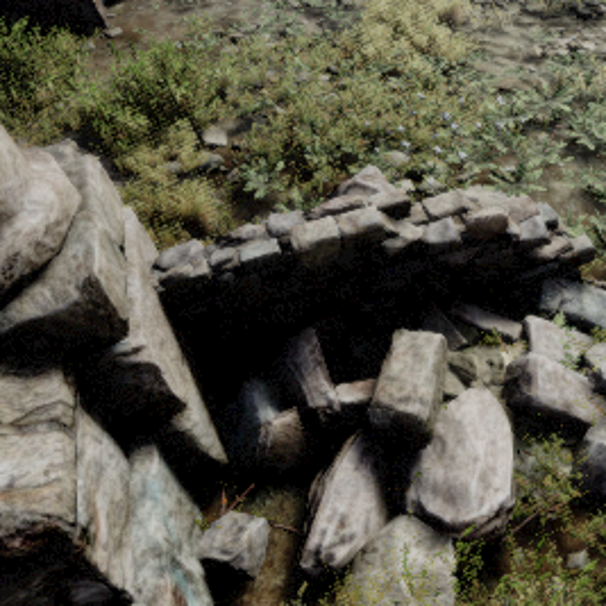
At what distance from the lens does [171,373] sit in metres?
3.10

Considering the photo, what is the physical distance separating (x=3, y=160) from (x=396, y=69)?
13.2 feet

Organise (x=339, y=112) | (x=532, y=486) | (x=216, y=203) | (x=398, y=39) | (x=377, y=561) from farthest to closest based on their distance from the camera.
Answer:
(x=398, y=39), (x=339, y=112), (x=216, y=203), (x=532, y=486), (x=377, y=561)

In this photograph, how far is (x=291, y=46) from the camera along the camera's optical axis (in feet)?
20.9

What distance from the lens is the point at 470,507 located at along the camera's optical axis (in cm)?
303

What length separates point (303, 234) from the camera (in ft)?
11.0

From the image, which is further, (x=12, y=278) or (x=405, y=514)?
(x=405, y=514)

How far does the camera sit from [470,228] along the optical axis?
3501 millimetres

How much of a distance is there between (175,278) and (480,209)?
1514 mm

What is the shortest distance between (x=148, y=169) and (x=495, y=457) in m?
3.02

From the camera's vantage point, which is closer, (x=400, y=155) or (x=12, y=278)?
(x=12, y=278)

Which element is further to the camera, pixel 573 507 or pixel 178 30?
pixel 178 30

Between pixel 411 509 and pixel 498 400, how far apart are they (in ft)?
2.10

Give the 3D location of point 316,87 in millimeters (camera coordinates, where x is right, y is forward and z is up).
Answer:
(109, 5385, 1660)

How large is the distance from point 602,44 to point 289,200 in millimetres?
3579

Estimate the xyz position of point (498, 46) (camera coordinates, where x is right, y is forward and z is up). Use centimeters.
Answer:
(182, 630, 237)

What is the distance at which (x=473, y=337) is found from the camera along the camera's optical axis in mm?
3700

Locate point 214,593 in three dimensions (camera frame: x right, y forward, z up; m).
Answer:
(-0.32, 3.21, -1.08)

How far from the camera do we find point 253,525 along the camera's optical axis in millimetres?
3216

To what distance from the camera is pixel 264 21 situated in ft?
21.9

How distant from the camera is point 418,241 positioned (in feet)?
11.5

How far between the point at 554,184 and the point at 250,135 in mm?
2171

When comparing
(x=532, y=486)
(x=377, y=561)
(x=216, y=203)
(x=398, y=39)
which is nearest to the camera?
(x=377, y=561)
